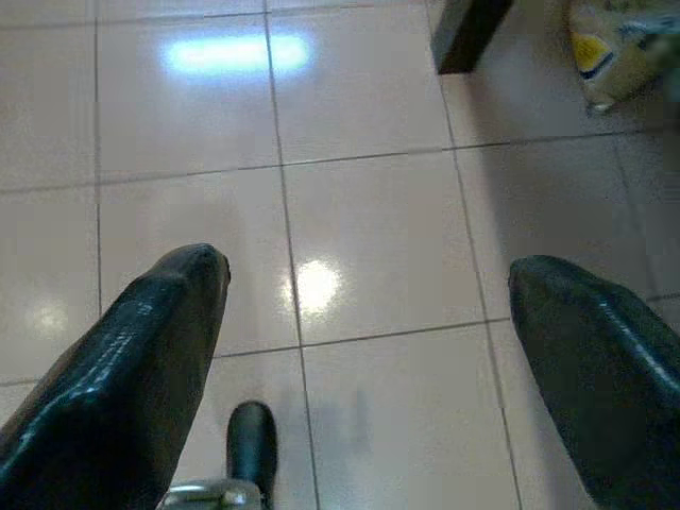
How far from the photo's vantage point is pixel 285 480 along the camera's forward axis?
24.12 inches

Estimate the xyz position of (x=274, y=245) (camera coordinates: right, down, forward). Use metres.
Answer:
(-0.105, -0.009, 0.680)

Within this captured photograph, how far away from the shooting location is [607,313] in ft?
0.22

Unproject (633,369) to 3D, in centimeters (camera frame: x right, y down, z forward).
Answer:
(4.2, 1.7, 6.2)

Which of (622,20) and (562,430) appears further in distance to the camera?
(622,20)

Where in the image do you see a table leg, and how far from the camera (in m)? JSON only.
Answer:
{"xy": [468, 32], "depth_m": 0.656}

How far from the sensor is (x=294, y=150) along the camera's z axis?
2.345ft

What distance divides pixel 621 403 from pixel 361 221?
634mm

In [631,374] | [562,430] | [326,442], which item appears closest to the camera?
[631,374]

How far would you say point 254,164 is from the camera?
2.319ft

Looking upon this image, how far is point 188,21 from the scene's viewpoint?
2.475 feet

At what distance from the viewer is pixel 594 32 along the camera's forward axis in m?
0.71

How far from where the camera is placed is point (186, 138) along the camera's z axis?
710 millimetres

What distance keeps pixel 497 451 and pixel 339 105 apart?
23.68 inches

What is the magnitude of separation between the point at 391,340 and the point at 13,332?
56.2 cm

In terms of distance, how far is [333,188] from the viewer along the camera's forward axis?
2.314 feet

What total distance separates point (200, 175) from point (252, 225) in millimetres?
121

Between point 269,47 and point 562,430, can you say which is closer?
point 562,430
